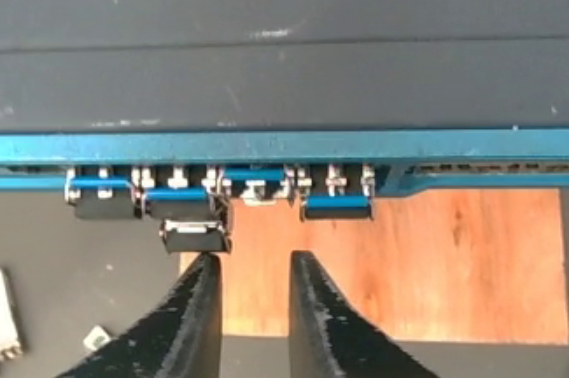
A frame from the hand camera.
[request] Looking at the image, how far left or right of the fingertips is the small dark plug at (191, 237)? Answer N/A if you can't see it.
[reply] left: 1.3 cm
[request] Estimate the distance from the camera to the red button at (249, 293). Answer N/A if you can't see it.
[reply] N/A
